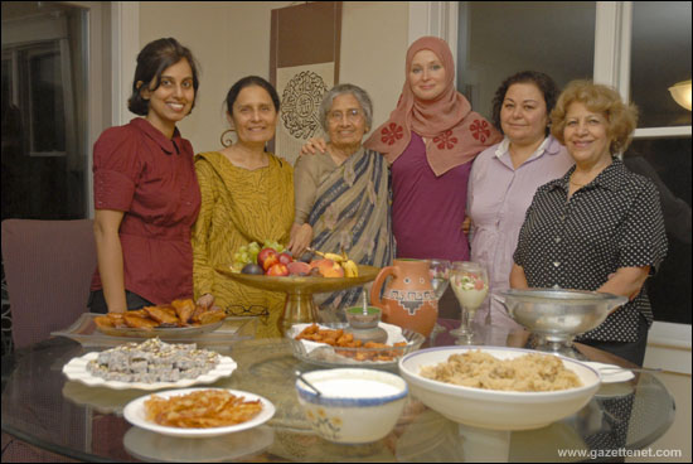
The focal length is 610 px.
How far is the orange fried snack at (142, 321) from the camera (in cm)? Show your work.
Edges: (122, 318), (157, 323)
True size: about 7.7 cm
Size in the image = sqrt((157 - 122)^2 + (323 - 318)^2) = 35 px
Distance from the camera = focal length * true size / size in the image = 610 * 7.7 / 35 = 134.2 cm
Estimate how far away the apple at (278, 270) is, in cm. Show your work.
Edges: (265, 272), (288, 272)
True size: about 5.6 cm
Size in the image = 288 - 265 = 23 px
Distance from the camera = focal length * true size / size in the image = 610 * 5.6 / 23 = 148.5 cm
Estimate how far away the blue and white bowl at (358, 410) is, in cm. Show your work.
Edges: (295, 392), (408, 392)
True size: about 14.4 cm
Size in the image = 408 - 295 = 113 px
Distance from the camera = focal length * true size / size in the image = 610 * 14.4 / 113 = 77.7 cm
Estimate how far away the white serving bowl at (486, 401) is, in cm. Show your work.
Edges: (402, 378), (600, 378)
True size: about 26.4 cm
Size in the image = 600 - 402 = 198 px
Distance from the camera = focal length * true size / size in the image = 610 * 26.4 / 198 = 81.3 cm
